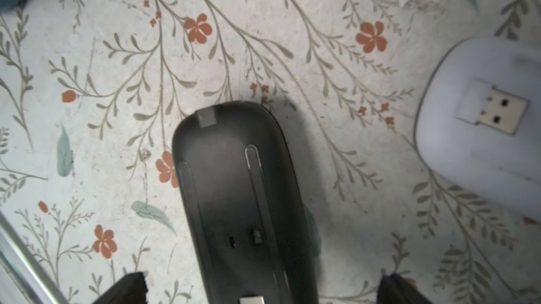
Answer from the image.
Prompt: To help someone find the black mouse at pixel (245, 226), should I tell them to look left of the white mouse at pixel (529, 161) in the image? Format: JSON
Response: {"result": "yes"}

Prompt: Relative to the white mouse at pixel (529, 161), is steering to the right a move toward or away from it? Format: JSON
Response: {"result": "toward"}

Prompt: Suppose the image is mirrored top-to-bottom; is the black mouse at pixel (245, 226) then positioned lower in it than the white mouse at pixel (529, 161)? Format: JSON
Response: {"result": "no"}

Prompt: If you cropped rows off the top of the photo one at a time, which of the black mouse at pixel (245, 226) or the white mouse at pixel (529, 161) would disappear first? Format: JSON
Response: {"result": "the white mouse"}

